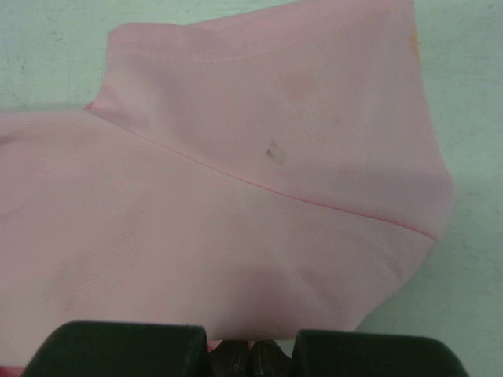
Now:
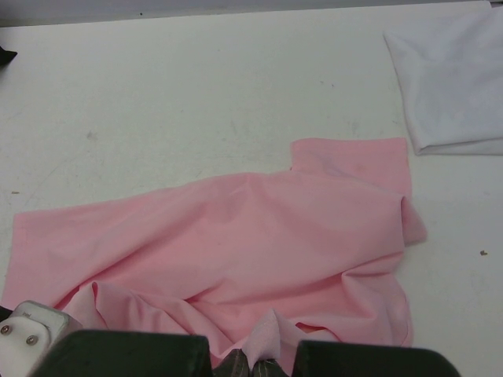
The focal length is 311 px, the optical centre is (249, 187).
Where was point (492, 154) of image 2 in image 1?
out of view
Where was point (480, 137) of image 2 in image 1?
out of view
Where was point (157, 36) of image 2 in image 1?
out of view
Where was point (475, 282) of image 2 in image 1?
out of view
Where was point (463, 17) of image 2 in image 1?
out of view
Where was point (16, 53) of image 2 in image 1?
out of view
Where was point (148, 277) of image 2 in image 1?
out of view
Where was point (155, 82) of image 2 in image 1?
out of view
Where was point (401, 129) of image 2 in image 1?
out of view
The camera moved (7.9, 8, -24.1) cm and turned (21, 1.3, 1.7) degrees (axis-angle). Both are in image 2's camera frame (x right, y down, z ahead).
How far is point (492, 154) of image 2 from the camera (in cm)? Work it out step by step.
Same point in image 1: out of view, so can't triangulate
Depth ≈ 33.9 cm
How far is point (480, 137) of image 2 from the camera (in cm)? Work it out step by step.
Same point in image 1: out of view, so can't triangulate
Depth ≈ 34.5 cm
